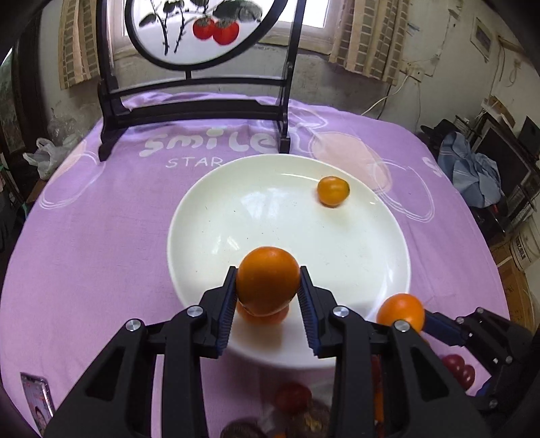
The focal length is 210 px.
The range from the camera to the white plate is 226 millimeters.
